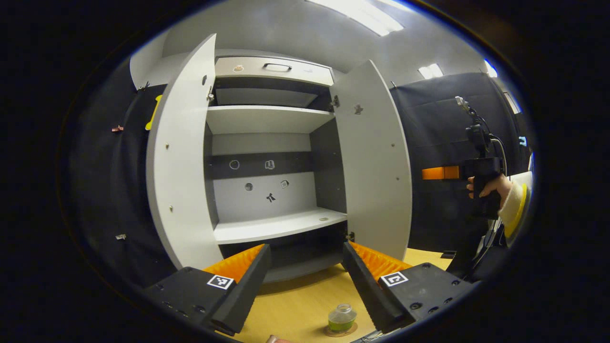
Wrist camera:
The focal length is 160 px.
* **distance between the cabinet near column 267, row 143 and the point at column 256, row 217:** 15.8 in
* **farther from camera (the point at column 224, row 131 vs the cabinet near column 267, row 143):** the cabinet near column 267, row 143
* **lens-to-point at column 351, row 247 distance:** 5.0 in
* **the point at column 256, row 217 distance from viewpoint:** 25.3 in
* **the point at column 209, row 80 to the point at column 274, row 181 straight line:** 22.2 in
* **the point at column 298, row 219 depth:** 22.8 in
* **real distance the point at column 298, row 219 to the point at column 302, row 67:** 29.0 in
